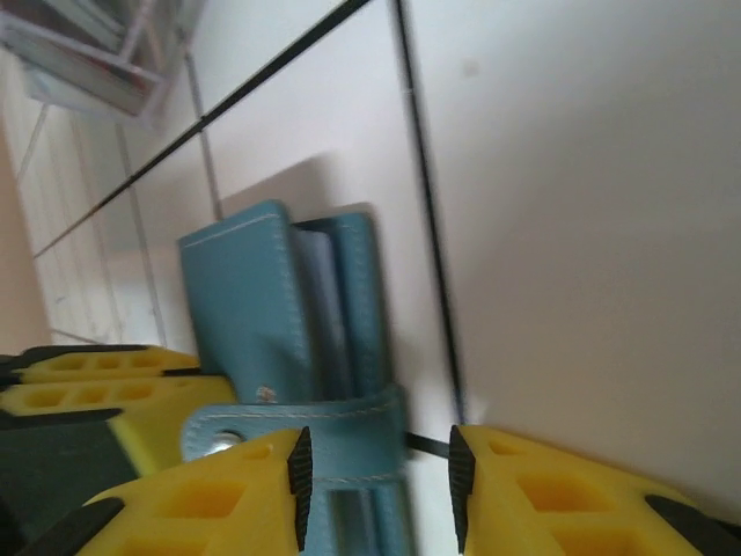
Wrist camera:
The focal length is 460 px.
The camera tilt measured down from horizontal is 41 deg.
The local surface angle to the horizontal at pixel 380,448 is 56 deg.
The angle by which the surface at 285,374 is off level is 3 deg.
